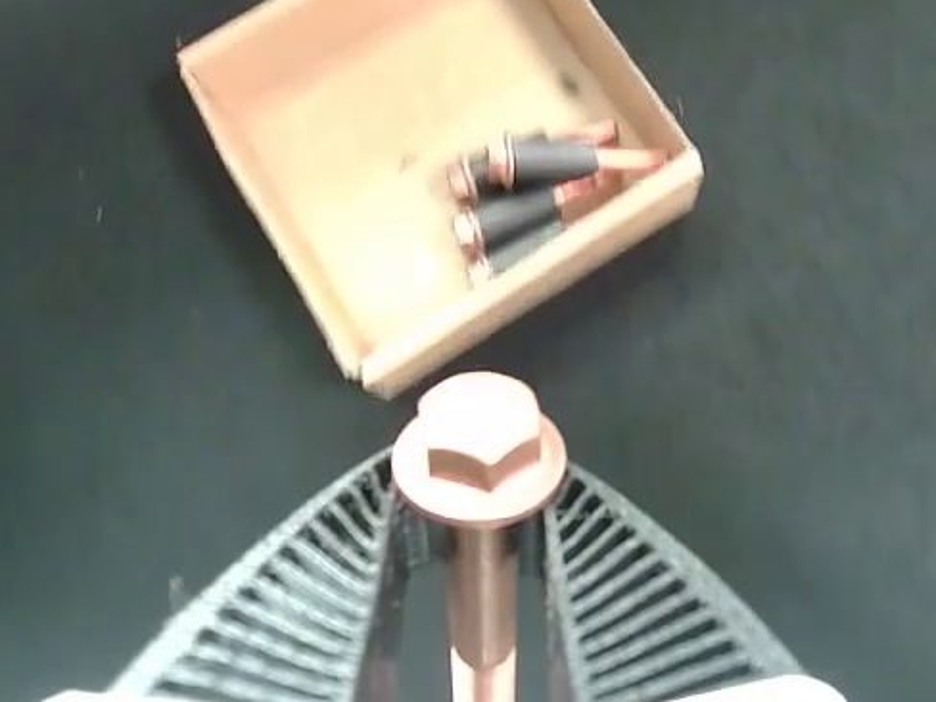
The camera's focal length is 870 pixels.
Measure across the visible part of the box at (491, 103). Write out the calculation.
True size: about 16.0 cm
Edge pixels: (267, 233), (613, 33)
Size in the image = sqrt((613 - 267)^2 + (233 - 33)^2) = 400 px
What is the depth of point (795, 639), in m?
0.324
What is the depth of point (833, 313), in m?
0.355
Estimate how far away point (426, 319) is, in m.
0.360
